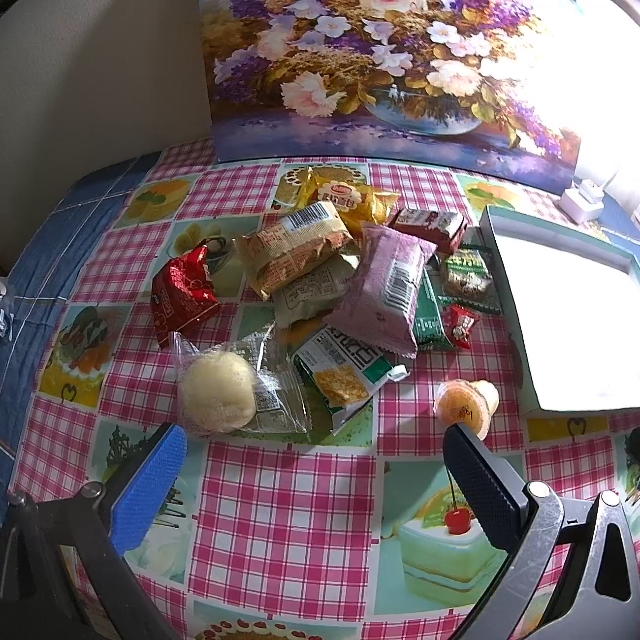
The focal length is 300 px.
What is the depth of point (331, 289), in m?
0.244
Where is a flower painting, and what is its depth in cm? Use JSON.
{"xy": [313, 98], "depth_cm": 31.8}
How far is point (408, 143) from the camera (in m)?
0.348
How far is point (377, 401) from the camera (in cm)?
21.4
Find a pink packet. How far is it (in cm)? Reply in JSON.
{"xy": [376, 312], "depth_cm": 19.0}
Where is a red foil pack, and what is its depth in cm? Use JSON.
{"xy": [184, 301], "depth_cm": 22.9}
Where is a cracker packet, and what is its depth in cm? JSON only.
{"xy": [277, 254], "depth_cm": 22.5}
